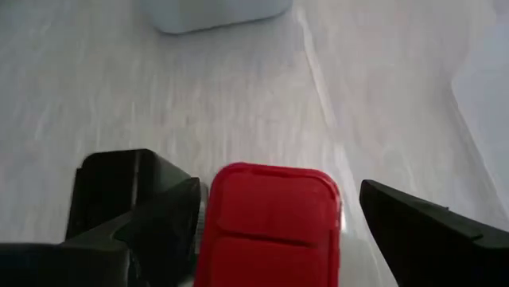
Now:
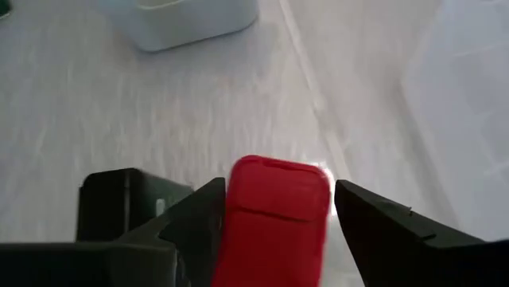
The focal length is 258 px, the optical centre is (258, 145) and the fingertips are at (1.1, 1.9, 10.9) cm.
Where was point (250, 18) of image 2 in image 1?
[283, 5]
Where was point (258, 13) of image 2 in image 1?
[291, 2]
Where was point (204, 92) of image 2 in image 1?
[226, 82]
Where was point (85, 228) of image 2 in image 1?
[79, 217]
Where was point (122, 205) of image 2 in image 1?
[130, 194]
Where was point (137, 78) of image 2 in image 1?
[153, 62]
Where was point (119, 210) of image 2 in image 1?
[127, 199]
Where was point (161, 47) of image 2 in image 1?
[183, 29]
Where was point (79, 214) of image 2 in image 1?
[74, 200]
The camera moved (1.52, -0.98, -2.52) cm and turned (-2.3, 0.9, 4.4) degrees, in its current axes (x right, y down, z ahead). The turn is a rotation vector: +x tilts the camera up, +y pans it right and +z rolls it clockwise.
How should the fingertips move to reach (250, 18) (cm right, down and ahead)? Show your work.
Match in image 1: (283, 5)
Lens distortion: small
Corrected for the turn = (283, 5) rotated by (2.3, -0.9, -4.4) degrees = (268, -10)
Parallax in y = -10 − 18 = -28 px
Pixels from centre = -10 − 145 = -155 px
Depth = (focal length × move down − pixels from centre × move ahead) ÷ parallax = (258 × (-0.98) − (-155) × (-2.52)) ÷ (-28) = (-252.84 − 390.6) ÷ (-28) = -643.44 ÷ (-28) = 23.0 cm
Right of the camera = (x − centre x) × depth ÷ focal length = (250 − 258) × 23.0 ÷ 258 = -0.7 cm
Down from the camera = (y − centre y) × depth ÷ focal length = (18 − 145) × 23.0 ÷ 258 = -11.3 cm
Offset = (right, down, depth) − fingertips = (-0.7, -11.3, 23.0) − (1.1, 1.9, 10.9) = (-1.8, -13.2, 12.1) cm
Between the fingers? no
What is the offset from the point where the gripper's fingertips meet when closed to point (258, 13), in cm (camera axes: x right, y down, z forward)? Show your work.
Match in image 1: (291, 2)
Lens distortion: small
Corrected for the turn = (291, 2) rotated by (2.3, -0.9, -4.4) degrees = (276, -14)
Parallax in y = -14 − 13 = -27 px
Pixels from centre = -14 − 145 = -159 px
Depth = (focal length × move down − pixels from centre × move ahead) ÷ parallax = (258 × (-0.98) − (-159) × (-2.52)) ÷ (-27) = (-252.84 − 400.68) ÷ (-27) = -653.52 ÷ (-27) = 24.2 cm
Right of the camera = (x − centre x) × depth ÷ focal length = (258 − 258) × 24.2 ÷ 258 = 0.0 cm
Down from the camera = (y − centre y) × depth ÷ focal length = (13 − 145) × 24.2 ÷ 258 = -12.4 cm
Offset = (right, down, depth) − fingertips = (0.0, -12.4, 24.2) − (1.1, 1.9, 10.9) = (-1.1, -14.3, 13.3) cm
Between the fingers? no
